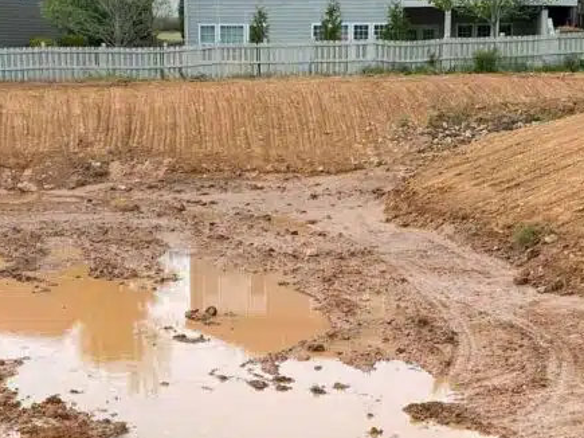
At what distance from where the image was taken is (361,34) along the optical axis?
134ft

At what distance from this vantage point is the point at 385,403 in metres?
10.2

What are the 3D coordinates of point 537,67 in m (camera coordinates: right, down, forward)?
(7.14, -4.36, 33.27)

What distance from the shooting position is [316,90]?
27754 millimetres

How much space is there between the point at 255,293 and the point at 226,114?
499 inches

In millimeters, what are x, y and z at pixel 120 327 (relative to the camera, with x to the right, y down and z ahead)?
(-1983, 1248, 12966)

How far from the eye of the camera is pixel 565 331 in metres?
12.4

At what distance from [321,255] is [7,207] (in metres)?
7.34

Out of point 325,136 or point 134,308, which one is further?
point 325,136

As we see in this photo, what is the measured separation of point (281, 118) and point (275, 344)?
14.9m

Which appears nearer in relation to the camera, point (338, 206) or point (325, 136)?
point (338, 206)

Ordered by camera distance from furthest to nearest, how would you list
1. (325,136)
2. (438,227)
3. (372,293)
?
(325,136) → (438,227) → (372,293)

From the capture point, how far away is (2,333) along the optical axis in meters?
12.6

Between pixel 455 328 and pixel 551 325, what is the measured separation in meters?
1.06

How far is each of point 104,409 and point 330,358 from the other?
8.70 feet

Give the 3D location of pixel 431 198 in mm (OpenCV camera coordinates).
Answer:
(2417, -351, 19640)

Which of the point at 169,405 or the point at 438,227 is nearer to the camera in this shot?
the point at 169,405

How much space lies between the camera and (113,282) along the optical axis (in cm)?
1530

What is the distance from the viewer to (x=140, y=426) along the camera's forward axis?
9.54 metres

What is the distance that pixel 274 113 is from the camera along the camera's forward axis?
26824mm

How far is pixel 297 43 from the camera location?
32.3 m

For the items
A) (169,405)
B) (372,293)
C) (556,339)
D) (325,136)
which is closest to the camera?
(169,405)

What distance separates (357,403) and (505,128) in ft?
54.3
